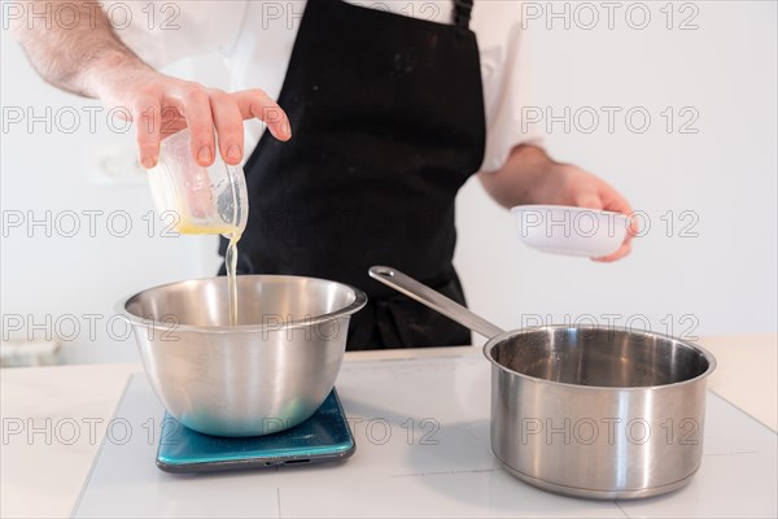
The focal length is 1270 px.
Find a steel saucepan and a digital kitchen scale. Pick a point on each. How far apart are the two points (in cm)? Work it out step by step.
Steel saucepan: pixel (588, 401), depth ≈ 101.7 cm
Digital kitchen scale: pixel (258, 449), depth ≈ 111.1 cm
Difference across the image ≈ 27.8 cm
Depth difference = 111.1 - 101.7 = 9.4 cm
Distance = √(difference across the image² + depth difference²) = √(27.8² + 9.4²) = 29.3 cm
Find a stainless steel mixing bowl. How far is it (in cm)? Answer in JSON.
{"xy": [243, 353], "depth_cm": 107.8}
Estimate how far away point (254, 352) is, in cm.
108.2
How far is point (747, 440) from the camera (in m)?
1.182
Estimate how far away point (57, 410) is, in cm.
126.7
